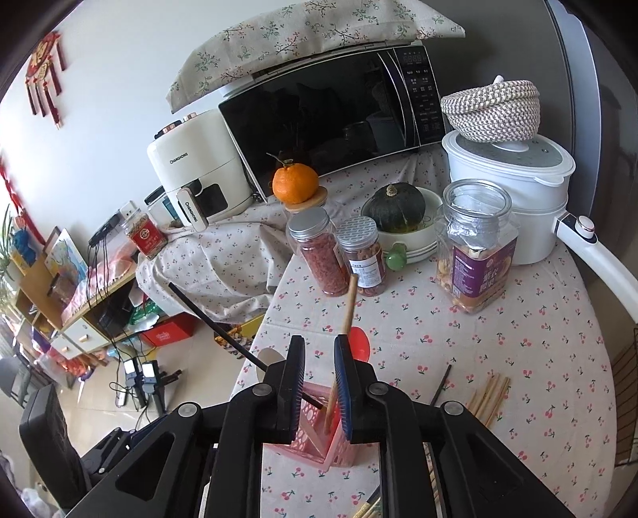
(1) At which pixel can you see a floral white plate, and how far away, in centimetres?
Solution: I can't tell, because I don't see any floral white plate.
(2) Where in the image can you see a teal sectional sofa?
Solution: I don't see the teal sectional sofa anywhere in the frame.
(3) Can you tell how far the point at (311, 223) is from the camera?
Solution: 33.9 centimetres.
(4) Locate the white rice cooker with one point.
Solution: (510, 175)
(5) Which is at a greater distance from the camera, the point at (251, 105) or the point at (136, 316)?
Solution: The point at (136, 316).
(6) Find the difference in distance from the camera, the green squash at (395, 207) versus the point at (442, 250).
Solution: 7.3 centimetres.
